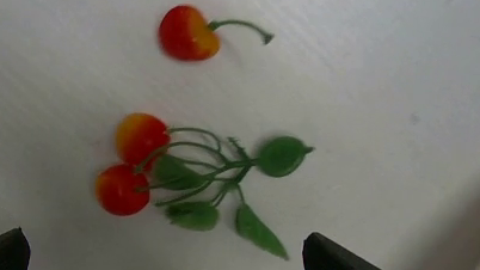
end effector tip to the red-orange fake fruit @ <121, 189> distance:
6.6 cm
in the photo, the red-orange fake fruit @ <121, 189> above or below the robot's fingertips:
above
